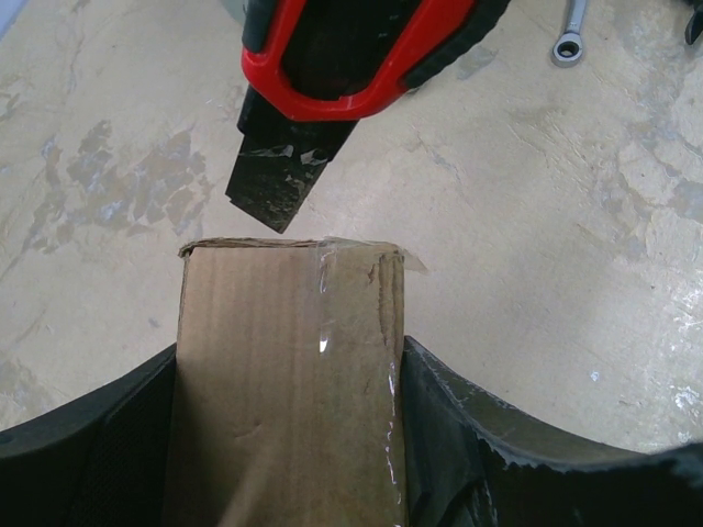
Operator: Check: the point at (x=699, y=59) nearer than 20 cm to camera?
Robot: No
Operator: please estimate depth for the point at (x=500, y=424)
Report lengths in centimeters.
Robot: 8.5
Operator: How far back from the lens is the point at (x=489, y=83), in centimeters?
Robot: 34.0
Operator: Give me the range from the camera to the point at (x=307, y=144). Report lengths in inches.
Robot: 3.5
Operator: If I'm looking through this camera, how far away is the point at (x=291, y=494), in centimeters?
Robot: 11.2
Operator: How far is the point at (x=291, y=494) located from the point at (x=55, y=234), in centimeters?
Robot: 36.1
